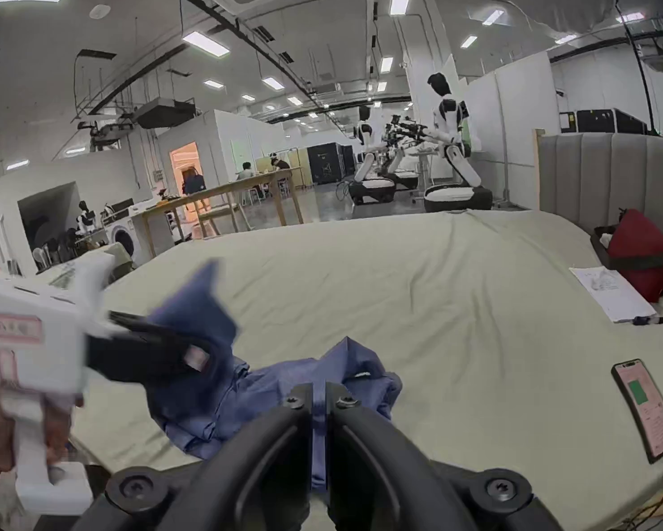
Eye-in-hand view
Looking at this photo, what's the depth of the surface at (288, 134)? Round it.
7.6 m
Looking at this photo, what's the depth of the surface at (439, 443)? Round it.
0.2 m
Looking at this photo, what's the depth of the surface at (213, 121)? Round it.
5.9 m
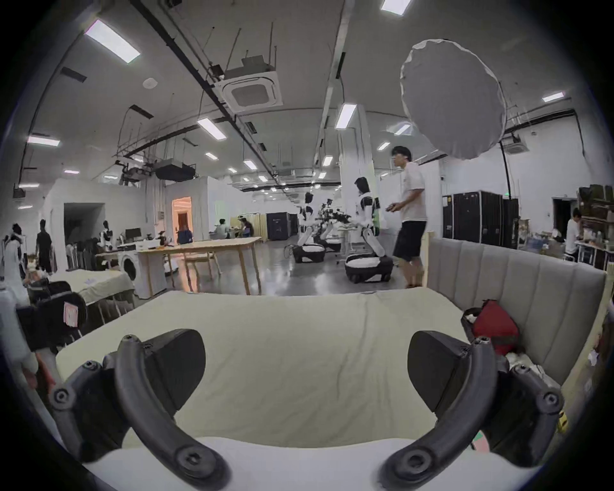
Looking at this photo, what's the depth of the surface at (362, 379)? Round it.
0.4 m
Looking at this photo, what's the depth of the surface at (341, 331)? Round it.
0.7 m
Looking at this photo, what's the depth of the surface at (351, 166)? Round it.
5.7 m
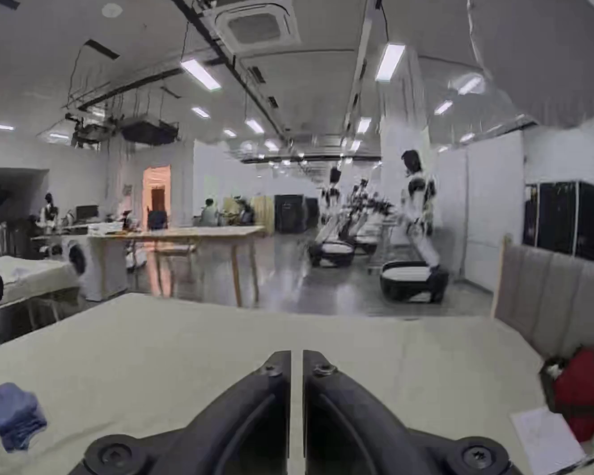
Looking at this photo, what's the depth of the surface at (133, 73)? Round it.
4.2 m
Looking at this photo, what's the depth of the surface at (482, 254)? Round it.
2.5 m
Looking at this photo, what's the depth of the surface at (307, 169)? Round it.
8.3 m
